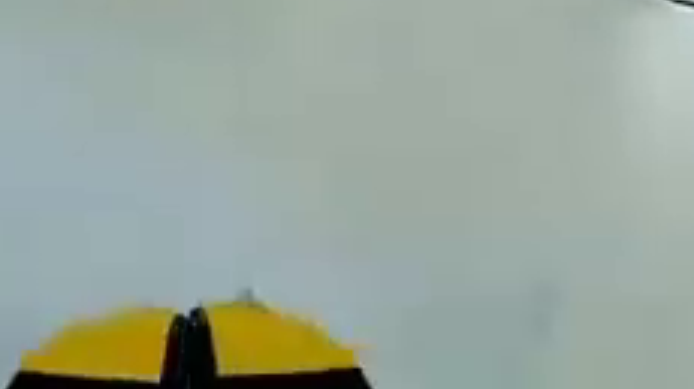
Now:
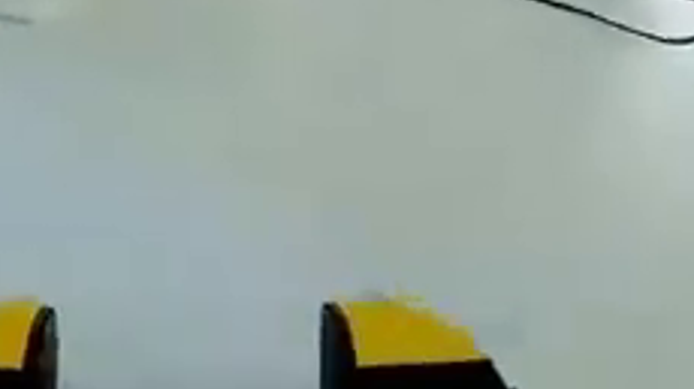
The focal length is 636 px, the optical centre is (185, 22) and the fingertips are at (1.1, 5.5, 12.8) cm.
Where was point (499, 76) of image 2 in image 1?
[523, 36]
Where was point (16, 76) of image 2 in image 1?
[40, 35]
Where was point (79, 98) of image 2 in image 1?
[105, 55]
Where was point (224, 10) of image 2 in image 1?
out of view
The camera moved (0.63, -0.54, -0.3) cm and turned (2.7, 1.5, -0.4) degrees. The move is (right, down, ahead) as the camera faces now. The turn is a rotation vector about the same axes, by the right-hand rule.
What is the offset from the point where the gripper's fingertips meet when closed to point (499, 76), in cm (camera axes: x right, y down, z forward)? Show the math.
In image 1: (523, 36)
Lens distortion: too large to triangulate
Depth by eye: about 32.0 cm
Right of the camera: about 17.3 cm
Down from the camera: about 3.0 cm
Offset = (right, down, depth) - fingertips = (17.3, 3.0, 32.0) - (1.1, 5.5, 12.8) = (16.2, -2.5, 19.2) cm
Between the fingers? no
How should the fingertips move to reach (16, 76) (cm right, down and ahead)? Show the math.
In image 1: (40, 35)
Lens distortion: too large to triangulate
Depth by eye: about 26.1 cm
Right of the camera: about -7.1 cm
Down from the camera: about 2.3 cm
Offset = (right, down, depth) - fingertips = (-7.1, 2.3, 26.1) - (1.1, 5.5, 12.8) = (-8.2, -3.2, 13.3) cm
Between the fingers? no
